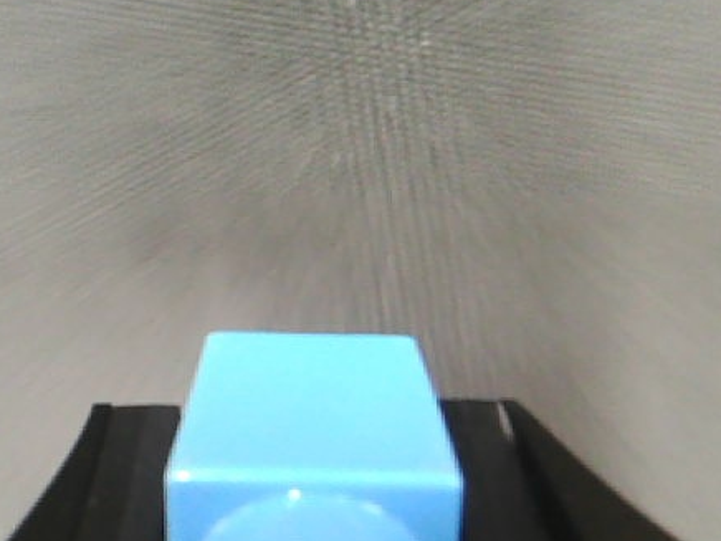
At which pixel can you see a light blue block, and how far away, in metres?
(311,444), 0.087 metres

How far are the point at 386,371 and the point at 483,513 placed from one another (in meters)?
0.021

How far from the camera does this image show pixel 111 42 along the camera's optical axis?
0.147m

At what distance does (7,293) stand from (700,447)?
0.496ft

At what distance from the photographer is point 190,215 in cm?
15.4

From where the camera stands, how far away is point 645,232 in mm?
163

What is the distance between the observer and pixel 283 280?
15.8 centimetres

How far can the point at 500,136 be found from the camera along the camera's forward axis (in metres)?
0.161

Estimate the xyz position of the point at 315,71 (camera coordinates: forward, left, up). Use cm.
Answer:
(14.8, 0.8, 3.6)

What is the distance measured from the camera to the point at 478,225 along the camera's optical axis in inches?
6.90

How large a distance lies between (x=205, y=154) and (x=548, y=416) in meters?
0.095

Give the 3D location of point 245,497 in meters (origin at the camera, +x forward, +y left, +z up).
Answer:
(0.081, 0.011, -0.022)

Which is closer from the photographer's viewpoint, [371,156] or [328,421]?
[328,421]

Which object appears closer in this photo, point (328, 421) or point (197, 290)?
point (328, 421)

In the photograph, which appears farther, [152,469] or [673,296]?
[673,296]

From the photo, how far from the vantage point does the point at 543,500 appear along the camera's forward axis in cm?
9.2

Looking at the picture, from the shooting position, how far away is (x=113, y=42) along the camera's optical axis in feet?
0.481

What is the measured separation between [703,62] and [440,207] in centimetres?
5.5
